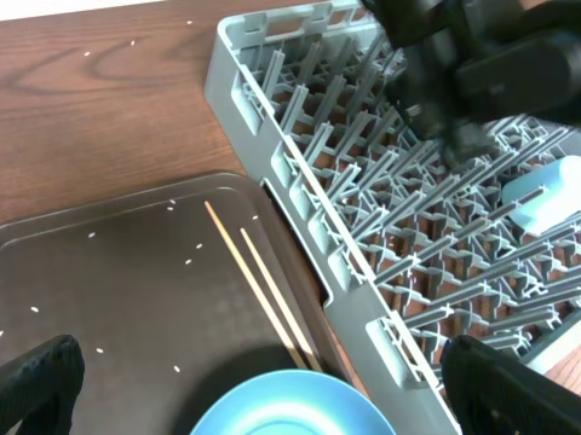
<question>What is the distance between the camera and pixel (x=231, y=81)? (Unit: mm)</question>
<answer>427 millimeters</answer>
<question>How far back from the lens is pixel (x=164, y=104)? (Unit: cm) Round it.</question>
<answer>48 centimeters</answer>
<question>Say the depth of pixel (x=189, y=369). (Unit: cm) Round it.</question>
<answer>35 centimeters</answer>
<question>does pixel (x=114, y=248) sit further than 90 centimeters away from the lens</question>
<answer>no</answer>
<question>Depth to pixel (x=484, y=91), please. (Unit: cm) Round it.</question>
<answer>22 centimeters</answer>
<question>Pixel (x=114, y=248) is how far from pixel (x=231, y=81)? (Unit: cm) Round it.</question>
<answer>22 centimeters</answer>
